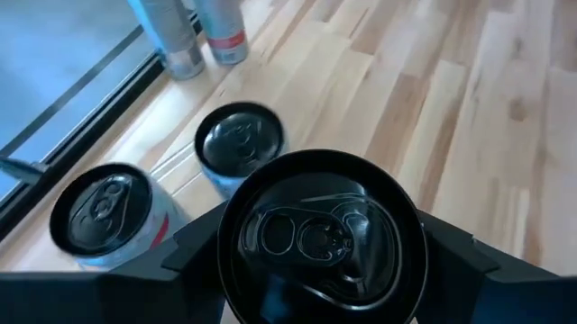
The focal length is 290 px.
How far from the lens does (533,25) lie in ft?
1.419

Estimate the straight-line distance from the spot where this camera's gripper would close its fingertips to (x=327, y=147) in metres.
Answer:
0.249

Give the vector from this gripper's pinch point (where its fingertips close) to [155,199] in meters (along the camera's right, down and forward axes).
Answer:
(-0.086, 0.001, 0.055)

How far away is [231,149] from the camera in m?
0.171

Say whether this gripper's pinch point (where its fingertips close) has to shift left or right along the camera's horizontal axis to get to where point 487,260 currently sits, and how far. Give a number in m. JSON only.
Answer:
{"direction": "right", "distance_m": 0.033}

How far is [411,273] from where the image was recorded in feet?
0.265

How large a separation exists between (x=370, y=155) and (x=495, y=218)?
14.1 cm

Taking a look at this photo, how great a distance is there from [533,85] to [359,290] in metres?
0.445

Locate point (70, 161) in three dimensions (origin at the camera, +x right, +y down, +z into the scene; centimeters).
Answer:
(-27.3, -0.3, 35.8)

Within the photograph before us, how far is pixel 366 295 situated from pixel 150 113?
0.396 metres

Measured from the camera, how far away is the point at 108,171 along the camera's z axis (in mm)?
169

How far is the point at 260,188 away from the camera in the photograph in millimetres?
94

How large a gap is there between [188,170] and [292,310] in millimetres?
298

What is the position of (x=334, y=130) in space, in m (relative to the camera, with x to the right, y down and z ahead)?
(0.055, -0.043, 0.364)

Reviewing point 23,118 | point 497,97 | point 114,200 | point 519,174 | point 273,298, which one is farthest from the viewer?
point 23,118

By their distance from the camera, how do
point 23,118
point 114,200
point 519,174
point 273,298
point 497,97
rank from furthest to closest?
1. point 23,118
2. point 497,97
3. point 519,174
4. point 114,200
5. point 273,298

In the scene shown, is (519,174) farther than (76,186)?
Yes

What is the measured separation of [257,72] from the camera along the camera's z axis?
420 mm

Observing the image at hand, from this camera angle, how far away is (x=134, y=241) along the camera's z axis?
0.155 meters

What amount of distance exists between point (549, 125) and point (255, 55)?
0.394 metres

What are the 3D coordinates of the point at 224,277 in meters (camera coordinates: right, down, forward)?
(-0.018, 0.031, 0.079)

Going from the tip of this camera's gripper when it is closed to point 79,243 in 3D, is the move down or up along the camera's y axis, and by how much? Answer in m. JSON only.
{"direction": "down", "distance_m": 0.022}

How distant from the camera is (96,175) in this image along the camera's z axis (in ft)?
0.552

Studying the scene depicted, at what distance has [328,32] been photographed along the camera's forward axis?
1.491ft

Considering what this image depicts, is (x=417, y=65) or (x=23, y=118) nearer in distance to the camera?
(x=417, y=65)

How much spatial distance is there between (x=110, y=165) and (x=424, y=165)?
0.305 m

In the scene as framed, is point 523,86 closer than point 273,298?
No
